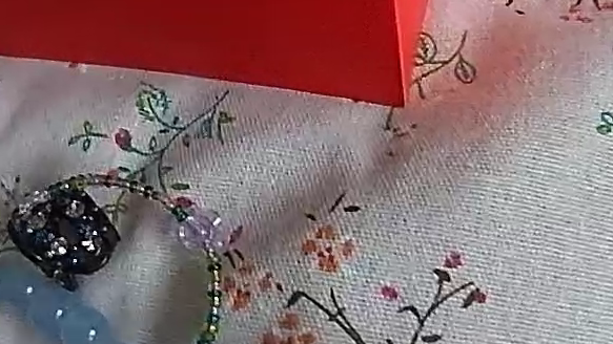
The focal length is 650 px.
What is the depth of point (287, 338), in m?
0.134
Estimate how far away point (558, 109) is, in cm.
13.2
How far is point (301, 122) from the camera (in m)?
0.151
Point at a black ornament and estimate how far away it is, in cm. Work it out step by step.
Position in the image: (59, 233)
Opposite edges: (37, 194), (93, 274)
Apparent size = √((93 - 37)² + (274 - 194)²) = 98 px
Real size ≈ 2.3 cm
Distance from the camera = focal length · real size / apparent size = 650 · 2.3 / 98 = 15.3 cm
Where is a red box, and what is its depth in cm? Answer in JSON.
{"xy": [147, 3], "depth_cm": 13.5}
